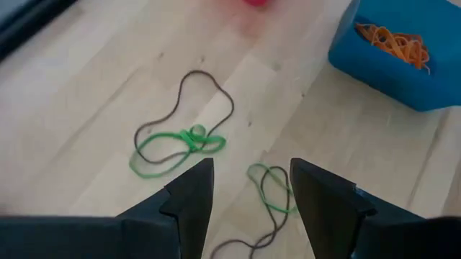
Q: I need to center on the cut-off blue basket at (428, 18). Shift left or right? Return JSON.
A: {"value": "right"}
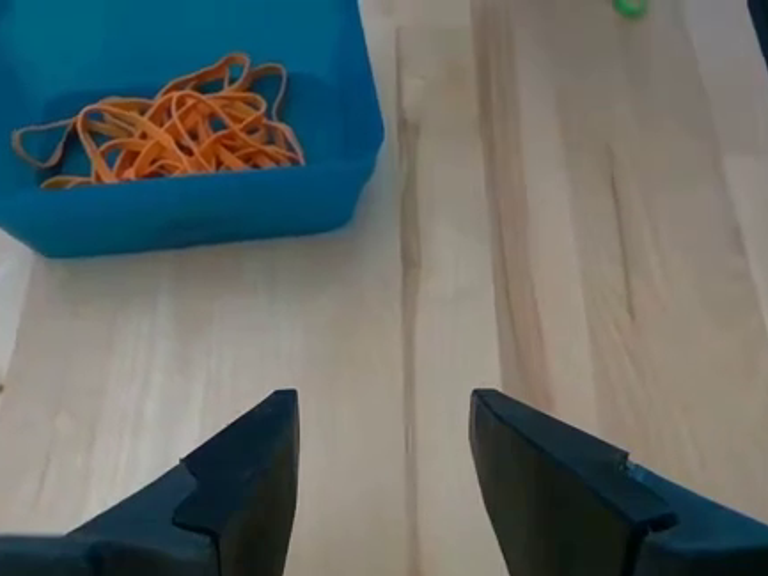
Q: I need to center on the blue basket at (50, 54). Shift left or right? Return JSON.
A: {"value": "left"}
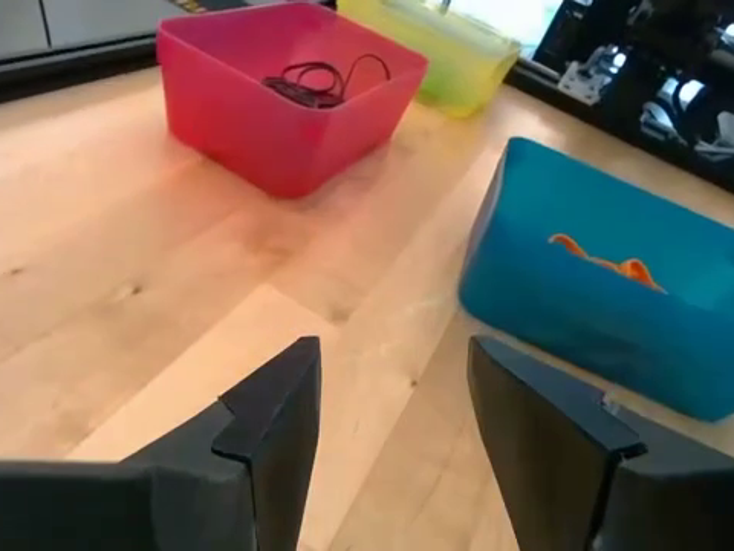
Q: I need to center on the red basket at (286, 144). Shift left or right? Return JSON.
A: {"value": "left"}
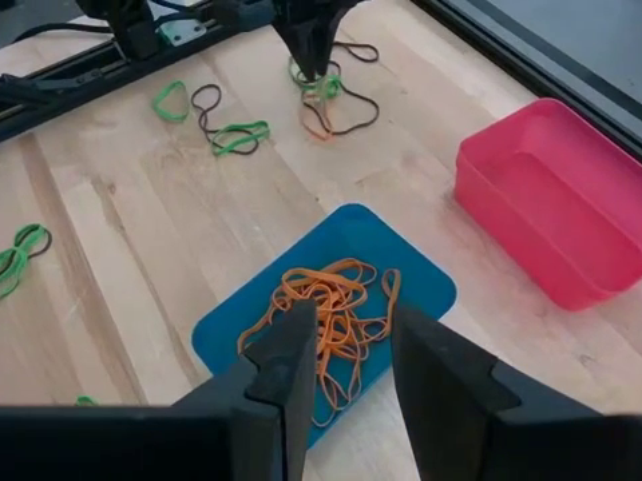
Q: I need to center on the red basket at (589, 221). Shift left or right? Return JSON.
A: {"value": "right"}
